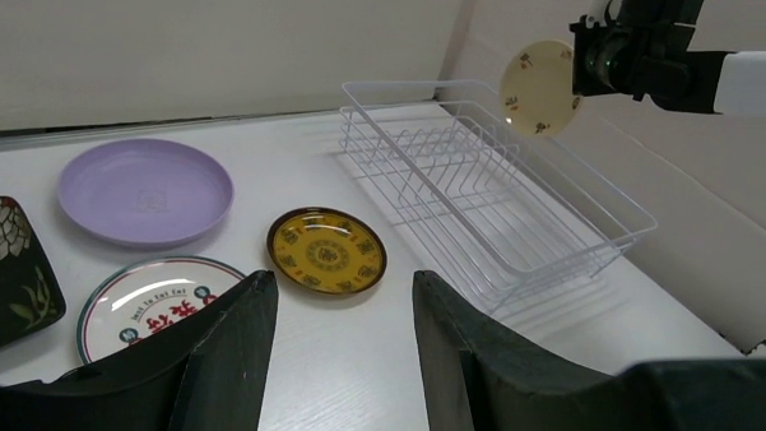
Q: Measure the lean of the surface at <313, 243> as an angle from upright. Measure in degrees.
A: 88
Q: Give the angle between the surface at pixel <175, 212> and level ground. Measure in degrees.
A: 1
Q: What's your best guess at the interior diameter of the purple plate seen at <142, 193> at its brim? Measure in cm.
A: 18
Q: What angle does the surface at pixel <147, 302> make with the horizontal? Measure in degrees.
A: 1
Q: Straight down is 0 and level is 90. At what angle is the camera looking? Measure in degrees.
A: 53
